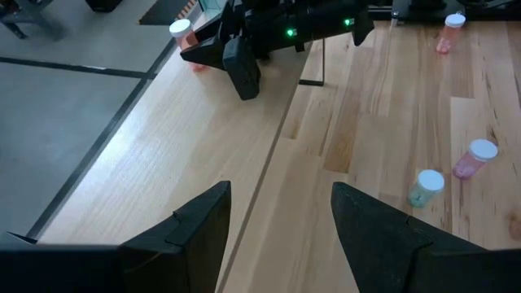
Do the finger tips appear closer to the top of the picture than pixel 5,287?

yes

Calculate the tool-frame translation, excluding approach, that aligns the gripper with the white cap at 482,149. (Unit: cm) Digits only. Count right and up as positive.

[+24.2, -4.7]

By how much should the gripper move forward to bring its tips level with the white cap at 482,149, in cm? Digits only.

18.6

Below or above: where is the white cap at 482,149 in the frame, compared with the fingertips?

above

